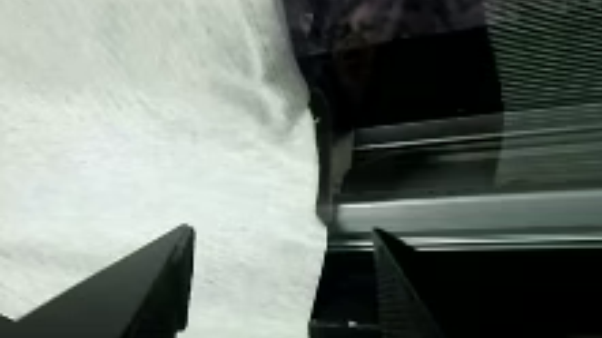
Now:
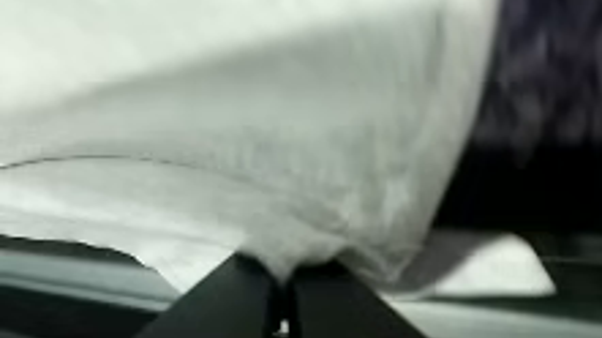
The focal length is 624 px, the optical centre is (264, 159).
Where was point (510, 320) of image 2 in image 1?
[372, 208]
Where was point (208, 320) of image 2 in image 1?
on the gripper
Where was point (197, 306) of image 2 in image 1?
on the gripper
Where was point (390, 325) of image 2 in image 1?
on the gripper
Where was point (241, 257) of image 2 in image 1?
on the gripper
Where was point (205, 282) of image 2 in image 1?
on the gripper
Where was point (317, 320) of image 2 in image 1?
on the gripper
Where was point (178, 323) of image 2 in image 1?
on the gripper
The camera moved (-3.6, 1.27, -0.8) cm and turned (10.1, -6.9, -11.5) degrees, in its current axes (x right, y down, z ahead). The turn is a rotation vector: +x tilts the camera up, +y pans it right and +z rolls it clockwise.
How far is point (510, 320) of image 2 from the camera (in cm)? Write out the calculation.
Same point in image 1: (372, 208)
Lens distortion: small
Without the rotation = (372, 208) rotated by (-10.1, 6.9, 11.5) degrees = (432, 354)
Disparity in x = 432 - 510 = -78 px
Pixels from centre = 432 - 264 = 168 px
Depth = (focal length * move right - pixels from centre * move ahead) / disparity = (624 * (-3.6) - 168 * (-0.8)) / (-78) = (-2246.4 - (-134.4)) / (-78) = -2112 / (-78) = 27.1 cm
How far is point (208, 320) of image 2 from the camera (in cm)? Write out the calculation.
Same point in image 1: it moves with the camera, so can't triangulate
Depth ≈ 13.5 cm
